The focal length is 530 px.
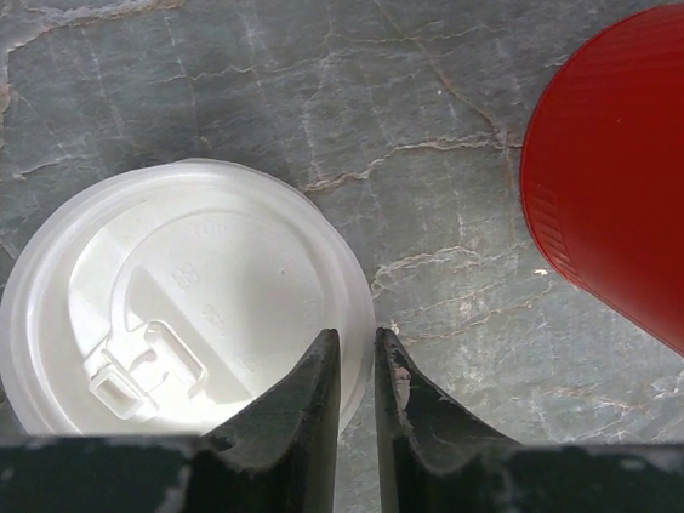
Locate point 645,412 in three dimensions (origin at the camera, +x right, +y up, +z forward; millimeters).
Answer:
(132, -68, 219)

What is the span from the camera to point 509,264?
0.196 meters

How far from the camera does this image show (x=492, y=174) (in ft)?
0.608

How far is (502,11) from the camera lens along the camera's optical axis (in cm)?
17.1

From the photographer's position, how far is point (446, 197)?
187 millimetres

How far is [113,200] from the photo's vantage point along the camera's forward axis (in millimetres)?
159

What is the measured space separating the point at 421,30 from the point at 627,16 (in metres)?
0.071

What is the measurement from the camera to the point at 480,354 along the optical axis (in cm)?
20.5

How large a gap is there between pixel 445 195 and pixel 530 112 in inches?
1.60

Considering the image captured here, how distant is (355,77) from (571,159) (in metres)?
0.073

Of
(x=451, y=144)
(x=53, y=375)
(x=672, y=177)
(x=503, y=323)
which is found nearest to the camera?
(x=672, y=177)

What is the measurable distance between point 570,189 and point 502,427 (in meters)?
0.112

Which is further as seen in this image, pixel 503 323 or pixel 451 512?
pixel 503 323

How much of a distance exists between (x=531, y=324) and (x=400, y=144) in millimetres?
88

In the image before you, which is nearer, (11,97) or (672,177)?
(672,177)

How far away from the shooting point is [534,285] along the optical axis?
199mm

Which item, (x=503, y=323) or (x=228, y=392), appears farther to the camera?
(x=503, y=323)

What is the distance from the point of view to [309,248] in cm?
17.0

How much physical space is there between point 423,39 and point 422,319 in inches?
3.89

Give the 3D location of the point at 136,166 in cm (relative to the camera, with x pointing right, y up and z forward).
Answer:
(-6.8, 3.0, 17.6)

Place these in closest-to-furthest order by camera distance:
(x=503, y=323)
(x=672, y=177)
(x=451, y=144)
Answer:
(x=672, y=177) → (x=451, y=144) → (x=503, y=323)

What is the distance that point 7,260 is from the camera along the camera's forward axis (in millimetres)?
182

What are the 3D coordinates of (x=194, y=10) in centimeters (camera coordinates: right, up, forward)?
(-4.5, 7.6, 16.5)
